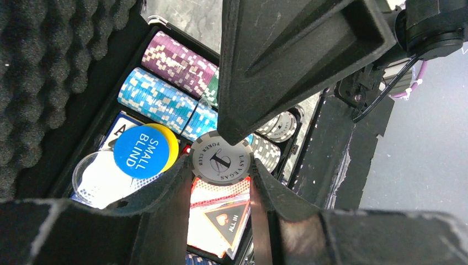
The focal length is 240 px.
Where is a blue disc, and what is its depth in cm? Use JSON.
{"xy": [142, 146], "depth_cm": 22.4}
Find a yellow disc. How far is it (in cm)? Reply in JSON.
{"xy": [169, 136], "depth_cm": 23.7}
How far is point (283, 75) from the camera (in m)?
0.102
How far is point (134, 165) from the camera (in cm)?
22.1
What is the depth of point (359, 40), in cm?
9.3
